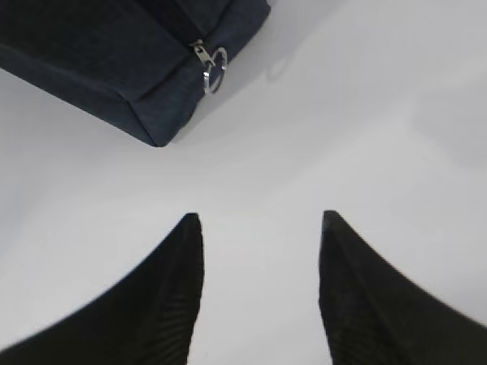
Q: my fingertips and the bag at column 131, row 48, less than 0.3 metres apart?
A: yes
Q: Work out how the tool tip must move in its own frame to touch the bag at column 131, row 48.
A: left by 0.059 metres, up by 0.040 metres and forward by 0.098 metres
